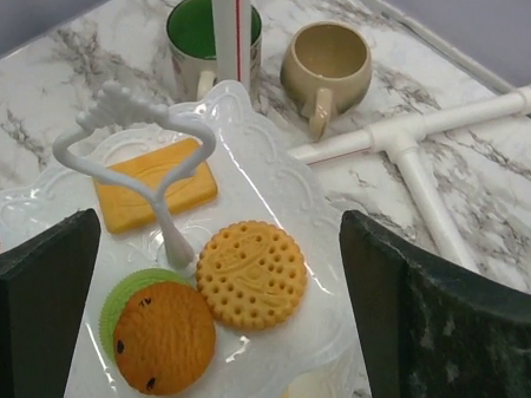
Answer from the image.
**Teleop check — nudging the hand 39 centimetres forward, would it still be short of the beige mug located at (323, 79)?
Options: Yes | No**
No

**Sideways adjustment for the beige mug located at (323, 79)?
Options: 9.9 centimetres right | 9.9 centimetres left**
9.9 centimetres right

**What side-to-side motion aligns the claw with the round brown cookie located at (164, 333)?
Options: 2.2 centimetres right | 2.2 centimetres left**
2.2 centimetres left

**Left of the end effector or right of it, where's the yellow rectangular biscuit located at (128, 210)?
Options: right | left**
left

